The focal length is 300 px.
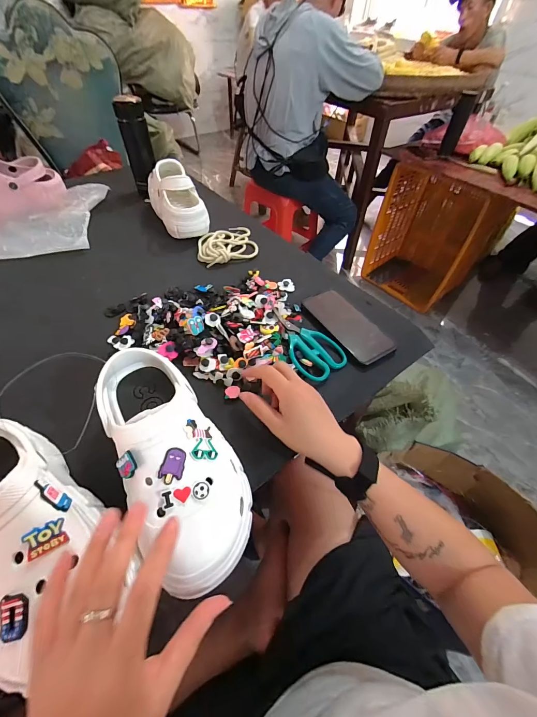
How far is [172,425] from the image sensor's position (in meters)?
0.27

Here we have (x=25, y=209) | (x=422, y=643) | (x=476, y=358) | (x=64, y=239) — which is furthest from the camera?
(x=476, y=358)

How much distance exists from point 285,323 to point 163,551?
0.34 metres

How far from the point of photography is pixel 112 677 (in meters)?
0.17

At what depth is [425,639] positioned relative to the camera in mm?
456

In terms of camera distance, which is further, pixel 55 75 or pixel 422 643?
pixel 55 75

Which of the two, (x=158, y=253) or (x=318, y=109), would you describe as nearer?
(x=158, y=253)

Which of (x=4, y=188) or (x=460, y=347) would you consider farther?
(x=460, y=347)

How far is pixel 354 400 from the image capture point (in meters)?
0.48

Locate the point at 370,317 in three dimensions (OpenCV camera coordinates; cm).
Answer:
(18.4, -7.4, 53.5)

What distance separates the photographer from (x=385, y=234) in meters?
1.78

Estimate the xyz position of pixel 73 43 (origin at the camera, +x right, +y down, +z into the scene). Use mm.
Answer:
(-687, -1108, 1050)

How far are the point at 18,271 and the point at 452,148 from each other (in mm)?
1748

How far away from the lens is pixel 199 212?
2.083 feet

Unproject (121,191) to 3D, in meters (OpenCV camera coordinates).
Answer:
(-0.382, -0.434, 0.775)

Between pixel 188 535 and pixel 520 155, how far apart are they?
183.9cm

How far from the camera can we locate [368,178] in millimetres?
1531

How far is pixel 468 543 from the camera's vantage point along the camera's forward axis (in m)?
0.33

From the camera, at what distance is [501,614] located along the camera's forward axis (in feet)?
0.81

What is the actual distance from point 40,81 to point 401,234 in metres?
1.86

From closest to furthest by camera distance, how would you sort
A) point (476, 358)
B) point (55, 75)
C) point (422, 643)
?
point (422, 643), point (55, 75), point (476, 358)

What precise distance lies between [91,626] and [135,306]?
44.0 cm

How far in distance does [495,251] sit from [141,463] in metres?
2.71
